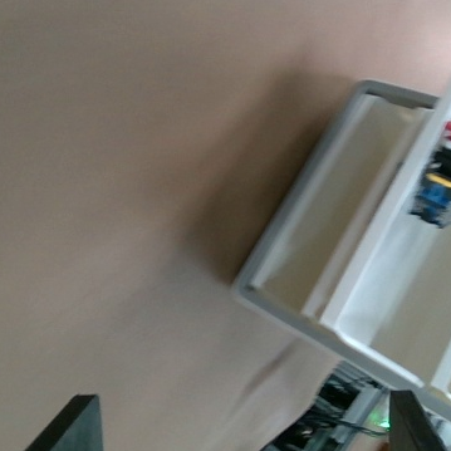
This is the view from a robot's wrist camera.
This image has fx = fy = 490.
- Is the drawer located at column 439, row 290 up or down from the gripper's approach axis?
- It's down in the gripper's frame.
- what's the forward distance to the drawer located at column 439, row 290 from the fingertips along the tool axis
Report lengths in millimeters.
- Still 279 millimeters.
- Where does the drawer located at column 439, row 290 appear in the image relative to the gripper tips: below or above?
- The drawer located at column 439, row 290 appears above the gripper tips in the image.
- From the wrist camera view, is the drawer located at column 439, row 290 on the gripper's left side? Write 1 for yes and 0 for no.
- 0
